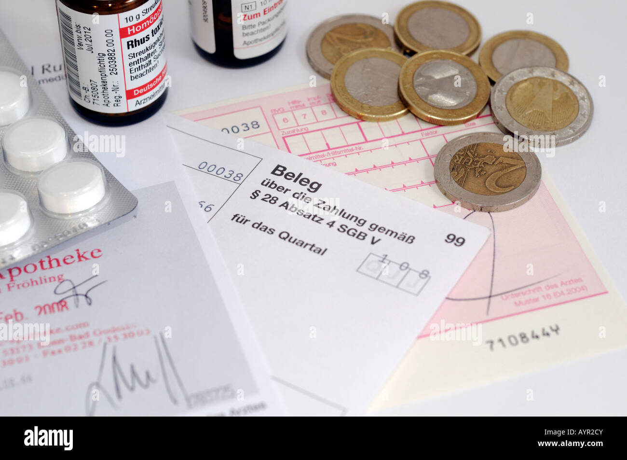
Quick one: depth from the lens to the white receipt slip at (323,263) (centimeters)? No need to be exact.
About 23 centimeters
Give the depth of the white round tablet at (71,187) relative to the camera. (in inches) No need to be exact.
About 9 inches
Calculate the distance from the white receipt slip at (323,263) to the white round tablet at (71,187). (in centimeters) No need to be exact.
About 6 centimeters
